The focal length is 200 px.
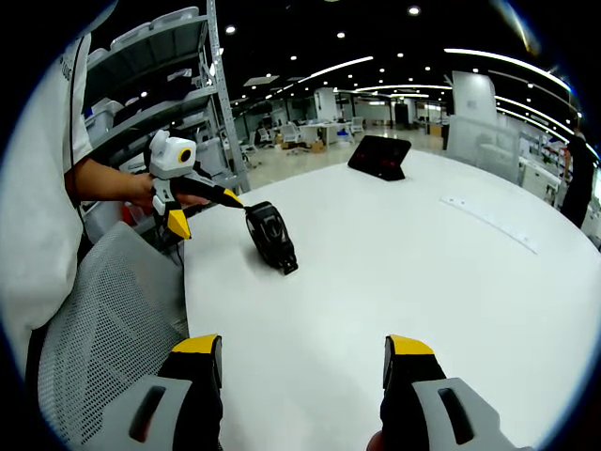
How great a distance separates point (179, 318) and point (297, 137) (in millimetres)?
5117

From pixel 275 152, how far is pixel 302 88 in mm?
2454

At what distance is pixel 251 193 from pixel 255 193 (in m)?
0.02

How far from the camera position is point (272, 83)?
4.31 meters

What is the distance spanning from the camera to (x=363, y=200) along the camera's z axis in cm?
43.8

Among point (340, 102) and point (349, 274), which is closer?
point (349, 274)

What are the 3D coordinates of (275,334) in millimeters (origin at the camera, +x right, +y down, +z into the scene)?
(-31, 107, 203)

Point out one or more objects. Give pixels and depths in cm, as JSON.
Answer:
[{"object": "tape measure", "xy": [272, 235], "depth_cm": 27.1}]

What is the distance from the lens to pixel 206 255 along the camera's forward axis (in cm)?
35.1

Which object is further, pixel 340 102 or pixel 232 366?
pixel 340 102

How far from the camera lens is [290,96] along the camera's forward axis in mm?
4914

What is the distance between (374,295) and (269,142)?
5.59m

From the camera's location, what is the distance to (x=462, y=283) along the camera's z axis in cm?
20.6

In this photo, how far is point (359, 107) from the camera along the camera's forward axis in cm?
488.9

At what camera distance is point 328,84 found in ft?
15.18

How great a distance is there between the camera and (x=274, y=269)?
0.29 meters

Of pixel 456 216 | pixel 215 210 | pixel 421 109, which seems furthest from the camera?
pixel 421 109

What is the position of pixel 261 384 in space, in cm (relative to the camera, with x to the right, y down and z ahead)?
(-4.1, 14.3, 15.3)
